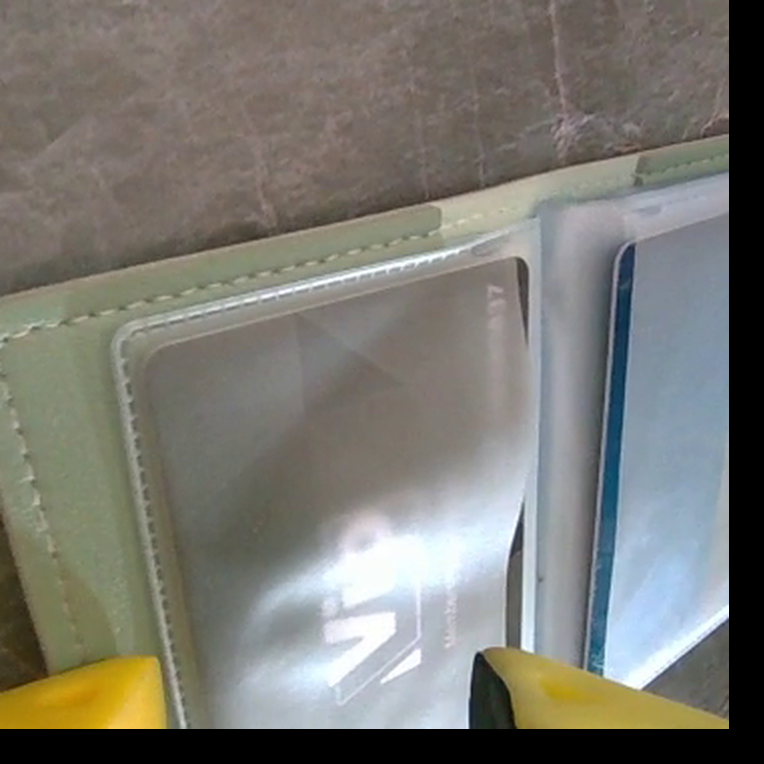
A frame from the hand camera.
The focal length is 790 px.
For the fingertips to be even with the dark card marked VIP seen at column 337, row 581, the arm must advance 13 millimeters.
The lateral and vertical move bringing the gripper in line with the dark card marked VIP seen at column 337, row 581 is 3 millimeters right and 6 millimeters up.
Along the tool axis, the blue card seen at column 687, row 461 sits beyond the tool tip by 55 millimeters.
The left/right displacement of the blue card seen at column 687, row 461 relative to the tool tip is 67 millimeters right.
